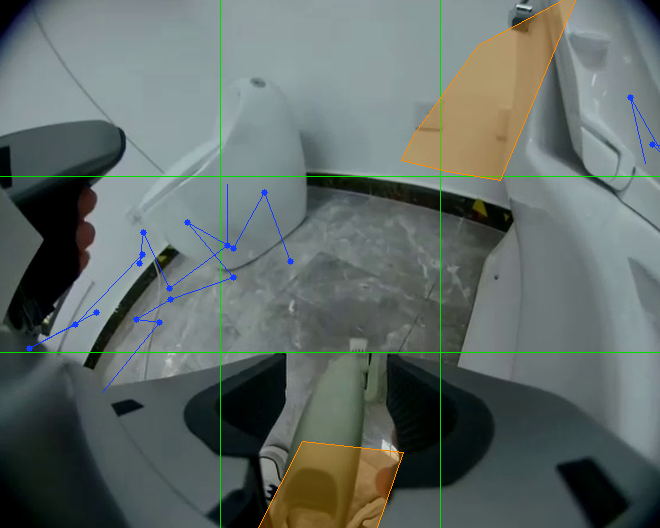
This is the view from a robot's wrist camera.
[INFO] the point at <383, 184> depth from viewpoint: 0.687 m
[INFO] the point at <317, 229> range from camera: 0.718 m
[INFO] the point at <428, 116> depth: 0.403 m
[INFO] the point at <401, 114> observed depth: 0.448 m
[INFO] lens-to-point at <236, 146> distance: 0.427 m
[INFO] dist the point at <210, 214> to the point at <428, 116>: 0.737 m
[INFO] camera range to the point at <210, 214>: 0.498 m
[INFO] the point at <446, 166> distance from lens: 0.473 m
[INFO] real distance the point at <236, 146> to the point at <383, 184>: 0.557 m
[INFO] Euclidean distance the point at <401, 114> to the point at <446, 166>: 0.224 m
